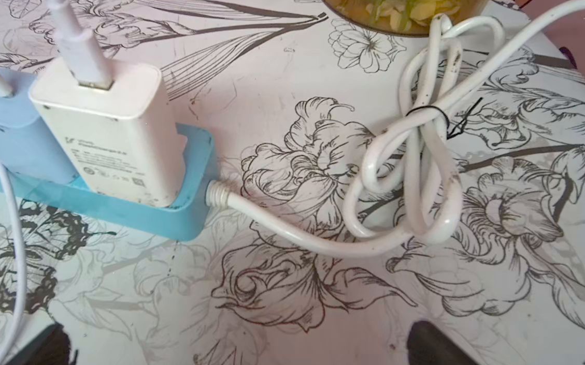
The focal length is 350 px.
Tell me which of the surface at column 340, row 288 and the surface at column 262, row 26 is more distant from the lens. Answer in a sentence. When the surface at column 340, row 288 and the surface at column 262, row 26 are compared by camera distance, the farther is the surface at column 262, row 26.
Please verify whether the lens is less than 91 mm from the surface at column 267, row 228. nope
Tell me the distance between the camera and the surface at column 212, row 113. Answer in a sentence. Along the camera's viewing axis, the surface at column 212, row 113 is 228 mm out.
